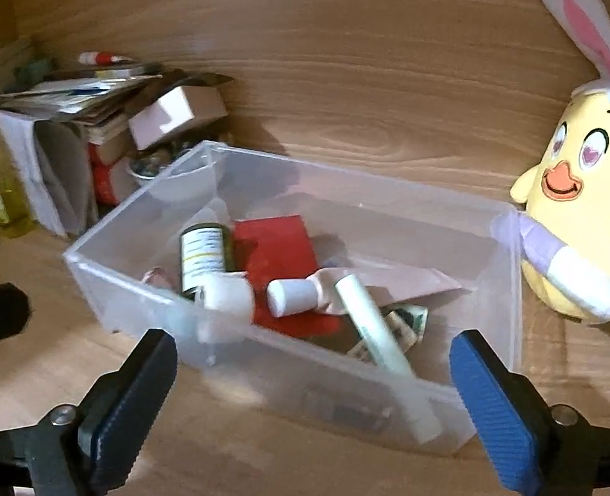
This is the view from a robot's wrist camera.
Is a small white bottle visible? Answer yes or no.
yes
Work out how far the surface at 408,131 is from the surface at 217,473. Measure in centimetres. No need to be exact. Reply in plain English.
That's roughly 32 cm.
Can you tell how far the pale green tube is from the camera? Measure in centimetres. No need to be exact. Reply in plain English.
I'd say 22 cm.
